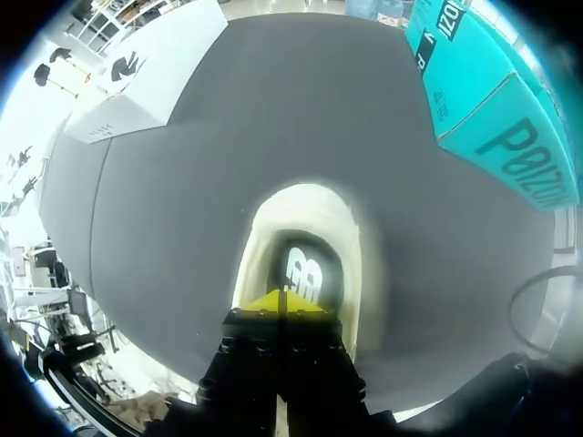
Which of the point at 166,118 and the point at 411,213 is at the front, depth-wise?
The point at 411,213.
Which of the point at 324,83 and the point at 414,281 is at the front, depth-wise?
The point at 414,281.
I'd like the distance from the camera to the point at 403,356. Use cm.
About 15.9 centimetres.
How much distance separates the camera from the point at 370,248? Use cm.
About 17.6 centimetres.
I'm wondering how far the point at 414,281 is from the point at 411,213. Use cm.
About 7.4 centimetres.
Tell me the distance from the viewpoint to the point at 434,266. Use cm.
About 16.3 centimetres.
